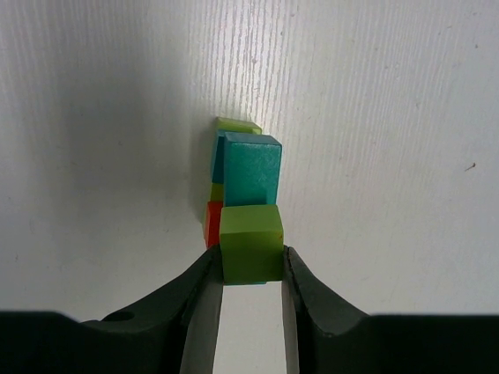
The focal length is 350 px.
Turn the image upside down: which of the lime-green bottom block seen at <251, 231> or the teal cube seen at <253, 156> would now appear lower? the teal cube
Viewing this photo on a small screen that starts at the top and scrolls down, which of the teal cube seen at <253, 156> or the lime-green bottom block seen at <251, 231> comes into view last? the lime-green bottom block
